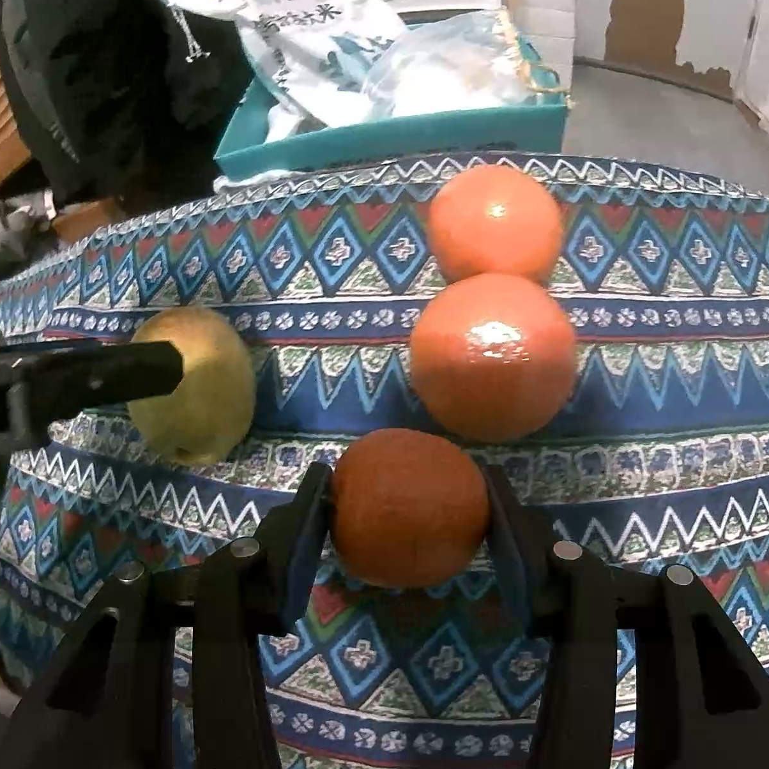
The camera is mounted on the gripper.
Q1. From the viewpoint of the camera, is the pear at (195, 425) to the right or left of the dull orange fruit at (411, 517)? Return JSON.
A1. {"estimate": "left"}

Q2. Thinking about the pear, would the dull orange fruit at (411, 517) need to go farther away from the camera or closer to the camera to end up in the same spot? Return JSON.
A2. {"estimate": "farther"}

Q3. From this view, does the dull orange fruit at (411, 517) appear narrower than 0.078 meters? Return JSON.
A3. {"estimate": true}

